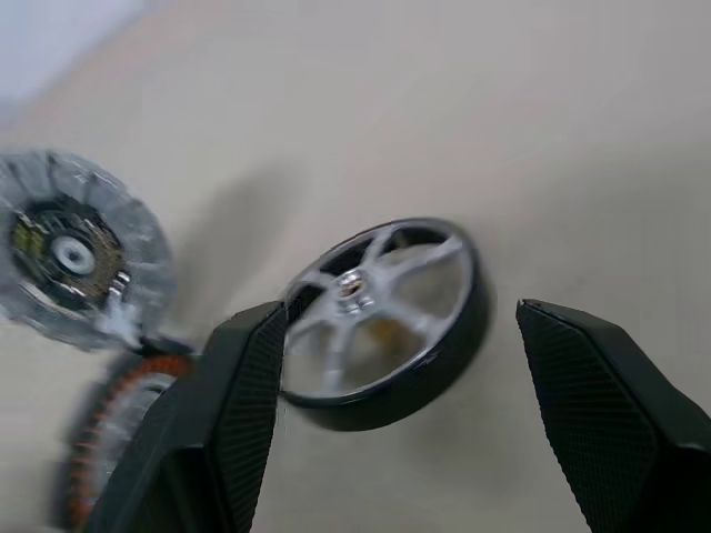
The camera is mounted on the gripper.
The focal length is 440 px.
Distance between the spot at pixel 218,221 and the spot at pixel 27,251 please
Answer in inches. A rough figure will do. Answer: approx. 4 in
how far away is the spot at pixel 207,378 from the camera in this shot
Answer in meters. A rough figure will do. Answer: approx. 0.07 m
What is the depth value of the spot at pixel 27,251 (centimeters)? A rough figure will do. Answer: approx. 19 cm
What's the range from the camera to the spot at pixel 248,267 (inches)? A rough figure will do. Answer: approx. 9 in
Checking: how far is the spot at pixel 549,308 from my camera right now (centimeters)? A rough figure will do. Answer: approx. 9 cm
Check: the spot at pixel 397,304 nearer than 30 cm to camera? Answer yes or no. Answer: yes
